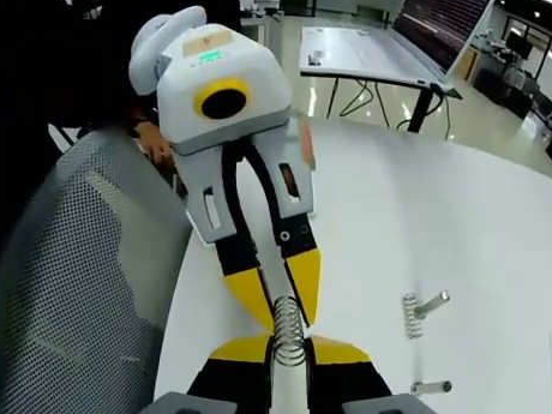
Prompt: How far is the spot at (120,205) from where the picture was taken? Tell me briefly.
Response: Relative to the camera, the spot at (120,205) sits at a depth of 9.1 inches.

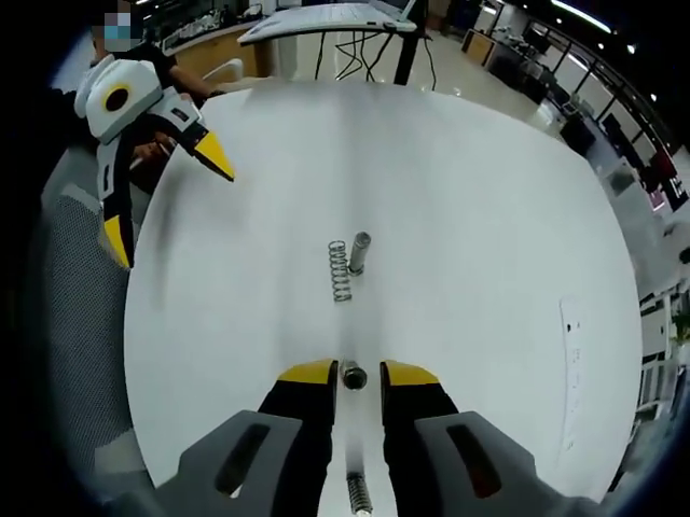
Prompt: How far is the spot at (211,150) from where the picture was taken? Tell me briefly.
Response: Relative to the camera, the spot at (211,150) sits at a depth of 5.9 inches.

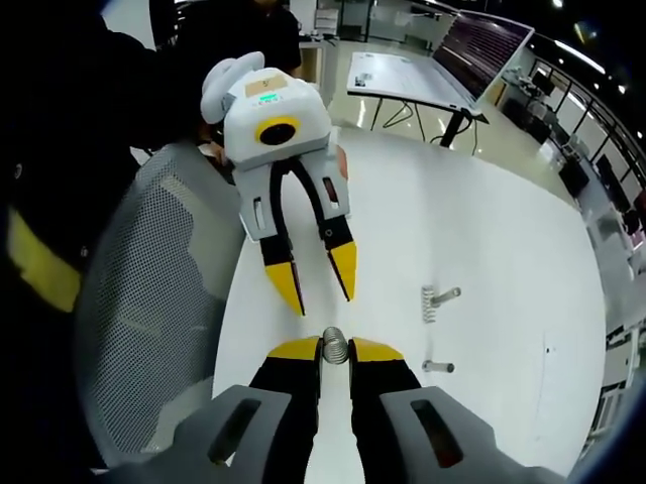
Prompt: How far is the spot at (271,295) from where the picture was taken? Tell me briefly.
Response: Relative to the camera, the spot at (271,295) sits at a depth of 10.5 inches.

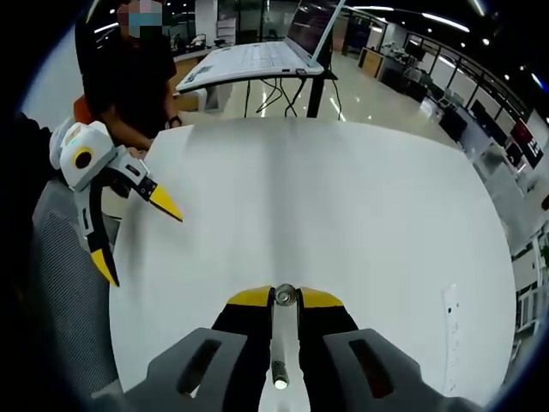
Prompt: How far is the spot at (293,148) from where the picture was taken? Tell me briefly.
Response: Relative to the camera, the spot at (293,148) sits at a depth of 13.5 inches.

